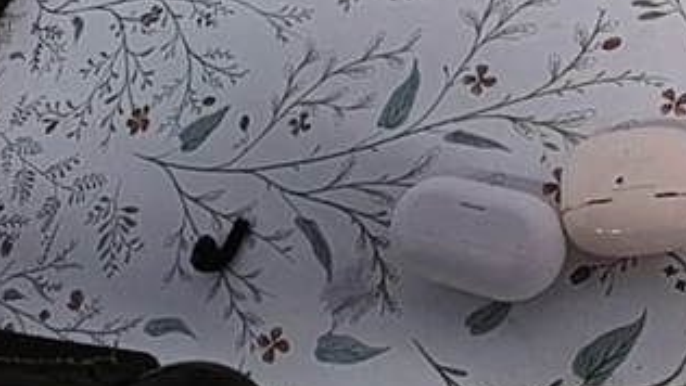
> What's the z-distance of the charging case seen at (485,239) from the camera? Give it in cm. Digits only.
25.0
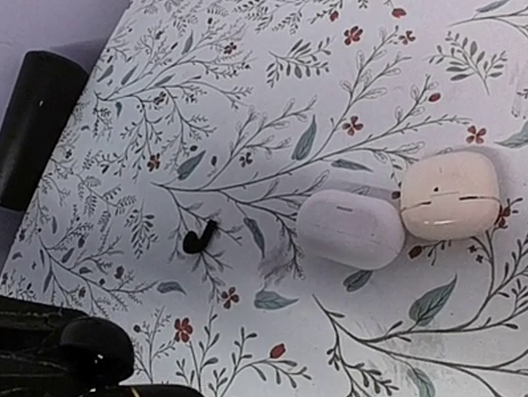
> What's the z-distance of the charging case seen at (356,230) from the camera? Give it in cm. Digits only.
23.1
